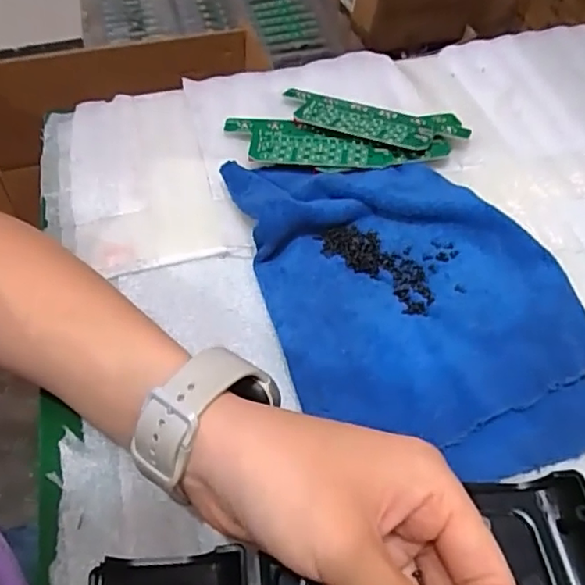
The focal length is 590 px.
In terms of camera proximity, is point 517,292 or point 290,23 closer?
point 517,292

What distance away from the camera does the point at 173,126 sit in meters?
0.423

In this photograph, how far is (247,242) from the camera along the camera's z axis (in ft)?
1.195

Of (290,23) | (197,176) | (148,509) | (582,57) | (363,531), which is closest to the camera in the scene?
(363,531)

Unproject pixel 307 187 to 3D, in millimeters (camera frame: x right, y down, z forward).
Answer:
(9, -68, 381)

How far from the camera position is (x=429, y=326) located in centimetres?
33.0

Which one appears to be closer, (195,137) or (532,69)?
(195,137)

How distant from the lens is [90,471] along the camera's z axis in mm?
290

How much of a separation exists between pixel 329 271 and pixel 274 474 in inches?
6.62

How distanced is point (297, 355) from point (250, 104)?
21.8 centimetres

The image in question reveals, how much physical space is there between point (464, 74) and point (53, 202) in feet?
1.095

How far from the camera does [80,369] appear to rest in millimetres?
252

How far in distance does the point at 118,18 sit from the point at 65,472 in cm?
147.5

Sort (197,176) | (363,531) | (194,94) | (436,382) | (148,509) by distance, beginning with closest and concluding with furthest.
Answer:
(363,531) < (148,509) < (436,382) < (197,176) < (194,94)

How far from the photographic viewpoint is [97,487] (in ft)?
0.936

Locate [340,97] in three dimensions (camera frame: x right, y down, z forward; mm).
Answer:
(36, -149, 446)

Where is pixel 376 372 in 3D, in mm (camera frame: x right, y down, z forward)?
(43, 41, 316)

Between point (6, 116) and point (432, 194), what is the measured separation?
89.2 centimetres

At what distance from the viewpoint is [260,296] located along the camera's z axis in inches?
13.52

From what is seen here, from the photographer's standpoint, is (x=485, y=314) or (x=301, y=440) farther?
(x=485, y=314)

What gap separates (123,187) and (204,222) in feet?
0.207

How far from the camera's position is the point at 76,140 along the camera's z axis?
0.421m

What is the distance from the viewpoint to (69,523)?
0.901 ft
